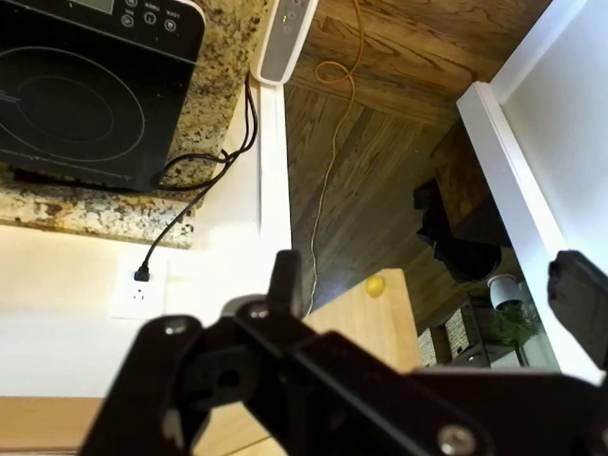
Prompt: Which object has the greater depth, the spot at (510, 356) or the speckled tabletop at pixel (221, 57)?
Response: the spot at (510, 356)

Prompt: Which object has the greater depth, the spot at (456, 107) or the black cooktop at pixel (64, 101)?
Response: the spot at (456, 107)

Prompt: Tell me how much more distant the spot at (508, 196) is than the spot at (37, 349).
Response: 0.907 m

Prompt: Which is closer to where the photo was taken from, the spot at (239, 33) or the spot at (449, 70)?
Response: the spot at (239, 33)

